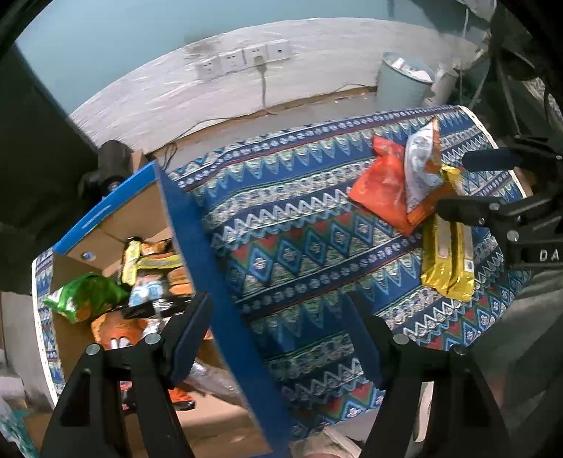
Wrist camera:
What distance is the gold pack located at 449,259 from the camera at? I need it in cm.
about 22.8 cm
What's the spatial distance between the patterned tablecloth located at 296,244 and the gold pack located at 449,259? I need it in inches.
about 8.0 in
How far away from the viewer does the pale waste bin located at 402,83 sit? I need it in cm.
about 61.9 cm
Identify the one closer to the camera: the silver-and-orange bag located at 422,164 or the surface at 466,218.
the surface at 466,218
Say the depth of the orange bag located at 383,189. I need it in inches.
about 10.6 in
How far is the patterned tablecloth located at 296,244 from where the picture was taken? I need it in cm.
about 26.6 cm
